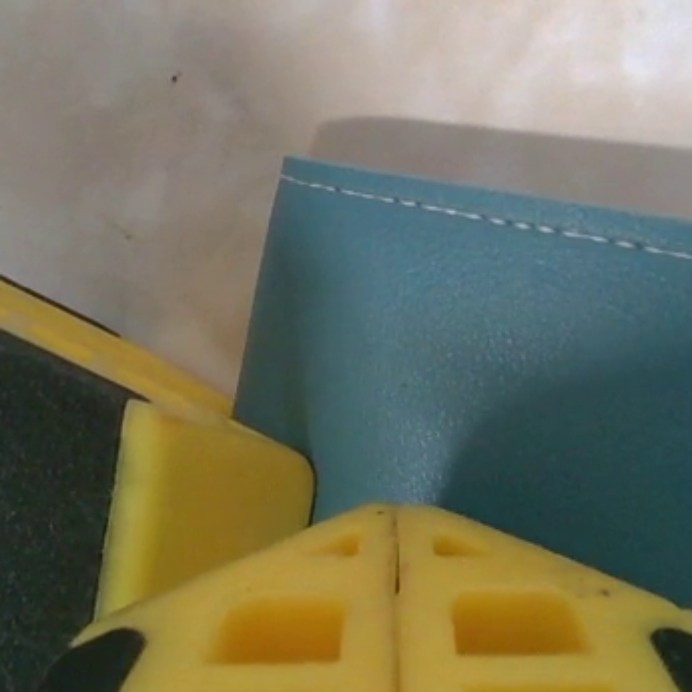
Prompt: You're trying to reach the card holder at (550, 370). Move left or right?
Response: right

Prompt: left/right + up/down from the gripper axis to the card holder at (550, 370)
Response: right 0.017 m and up 0.021 m

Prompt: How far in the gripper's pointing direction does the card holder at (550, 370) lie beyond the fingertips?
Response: 0.005 m

